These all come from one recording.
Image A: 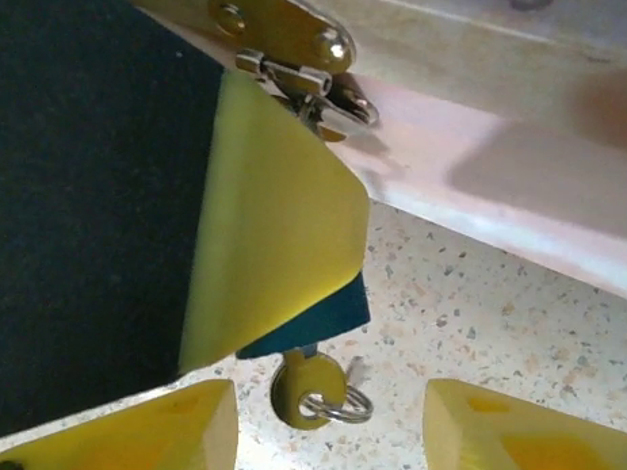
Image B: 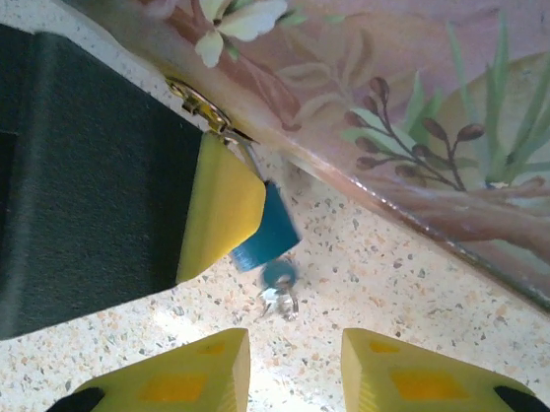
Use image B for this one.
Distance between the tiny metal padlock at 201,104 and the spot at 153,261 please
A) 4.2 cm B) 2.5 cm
A

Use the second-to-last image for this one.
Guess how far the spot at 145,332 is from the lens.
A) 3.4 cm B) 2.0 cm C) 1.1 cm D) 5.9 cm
D

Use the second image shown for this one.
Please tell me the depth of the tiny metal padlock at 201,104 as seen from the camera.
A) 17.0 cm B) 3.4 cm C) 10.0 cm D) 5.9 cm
C

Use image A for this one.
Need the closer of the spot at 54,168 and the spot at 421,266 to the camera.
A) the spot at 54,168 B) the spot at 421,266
A

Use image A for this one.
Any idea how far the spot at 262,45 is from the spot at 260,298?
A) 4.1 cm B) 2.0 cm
A

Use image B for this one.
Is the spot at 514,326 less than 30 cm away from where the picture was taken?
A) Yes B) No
A

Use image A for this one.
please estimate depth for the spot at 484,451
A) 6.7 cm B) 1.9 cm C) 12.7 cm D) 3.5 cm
A

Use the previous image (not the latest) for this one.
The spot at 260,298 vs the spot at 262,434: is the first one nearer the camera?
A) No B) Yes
B

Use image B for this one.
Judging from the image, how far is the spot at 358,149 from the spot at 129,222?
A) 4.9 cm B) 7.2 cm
A

